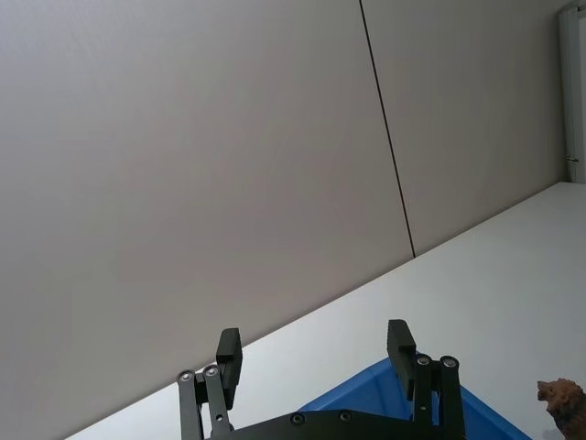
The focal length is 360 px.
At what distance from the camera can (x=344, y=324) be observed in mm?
565

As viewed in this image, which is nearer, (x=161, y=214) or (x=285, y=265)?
(x=161, y=214)

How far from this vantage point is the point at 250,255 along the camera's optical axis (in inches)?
22.26

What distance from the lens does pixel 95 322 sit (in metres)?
0.493

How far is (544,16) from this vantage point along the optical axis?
0.717 meters

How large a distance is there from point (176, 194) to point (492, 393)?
1.490 feet

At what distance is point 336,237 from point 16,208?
1.487 ft

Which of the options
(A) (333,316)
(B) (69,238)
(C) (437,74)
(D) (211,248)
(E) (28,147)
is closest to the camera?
(E) (28,147)

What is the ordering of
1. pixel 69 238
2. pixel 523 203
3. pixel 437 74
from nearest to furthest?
pixel 69 238
pixel 437 74
pixel 523 203

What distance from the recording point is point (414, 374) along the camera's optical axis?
151 millimetres

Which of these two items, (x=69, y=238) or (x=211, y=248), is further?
(x=211, y=248)

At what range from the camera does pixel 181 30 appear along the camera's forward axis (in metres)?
0.475

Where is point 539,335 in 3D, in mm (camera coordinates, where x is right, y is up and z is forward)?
(300, -147, 437)

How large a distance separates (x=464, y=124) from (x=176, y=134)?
1.740ft

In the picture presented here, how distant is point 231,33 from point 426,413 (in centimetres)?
50.8

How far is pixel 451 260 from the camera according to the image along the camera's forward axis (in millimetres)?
645

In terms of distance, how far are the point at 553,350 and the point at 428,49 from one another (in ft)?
1.637

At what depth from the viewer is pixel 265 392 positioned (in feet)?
1.557

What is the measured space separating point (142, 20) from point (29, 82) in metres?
0.153

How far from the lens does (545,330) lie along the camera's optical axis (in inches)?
17.41

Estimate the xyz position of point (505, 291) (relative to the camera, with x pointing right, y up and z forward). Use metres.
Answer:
(0.311, -0.114, 0.528)

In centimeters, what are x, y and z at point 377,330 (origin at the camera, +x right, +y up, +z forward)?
(12.2, -16.9, 52.8)

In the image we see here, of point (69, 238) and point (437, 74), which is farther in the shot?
point (437, 74)
